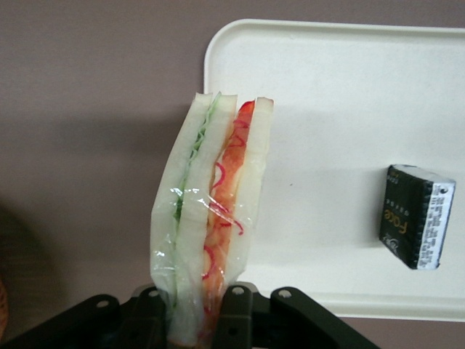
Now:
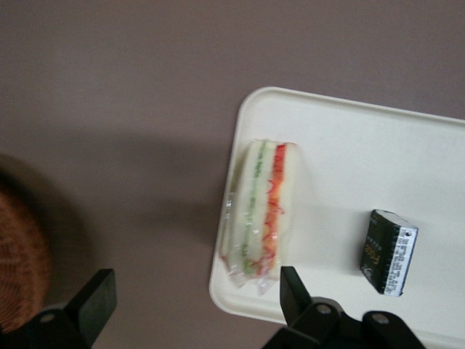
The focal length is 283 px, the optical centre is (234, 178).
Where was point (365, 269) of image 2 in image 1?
[388, 240]
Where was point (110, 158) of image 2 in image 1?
[49, 147]
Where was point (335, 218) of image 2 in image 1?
[343, 182]
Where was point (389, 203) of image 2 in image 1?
[409, 154]
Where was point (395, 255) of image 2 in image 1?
[428, 220]
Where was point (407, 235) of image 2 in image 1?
[443, 192]
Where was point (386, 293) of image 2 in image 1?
[420, 267]
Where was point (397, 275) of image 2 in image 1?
[432, 243]
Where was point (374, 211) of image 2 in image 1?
[391, 167]
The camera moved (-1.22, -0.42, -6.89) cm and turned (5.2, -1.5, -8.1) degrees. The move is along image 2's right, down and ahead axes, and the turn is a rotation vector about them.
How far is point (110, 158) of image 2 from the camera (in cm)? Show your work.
In image 1: (49, 147)
Lens distortion: small
Corrected for the turn = (49, 147) rotated by (-5.2, 1.5, 8.1) degrees = (65, 148)
Parallax in x = 65 - 110 = -45 px
Pixels from centre = 65 - 234 = -169 px
Depth = (focal length · move right - pixels from centre · move ahead) / parallax = (283 · (-1.22) - (-169) · (-6.89)) / (-45) = (-345.26 - 1164.41) / (-45) = -1509.67 / (-45) = 33.5 cm
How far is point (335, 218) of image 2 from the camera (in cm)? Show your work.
In image 1: (343, 182)
Lens distortion: small
Corrected for the turn = (343, 182) rotated by (-5.2, 1.5, 8.1) degrees = (349, 224)
Parallax in x = 349 - 335 = 14 px
Pixels from centre = 349 - 234 = 115 px
Depth = (focal length · move right - pixels from centre · move ahead) / parallax = (283 · (-1.22) - 115 · (-6.89)) / 14 = (-345.26 - (-792.35)) / 14 = 447.09 / 14 = 31.9 cm
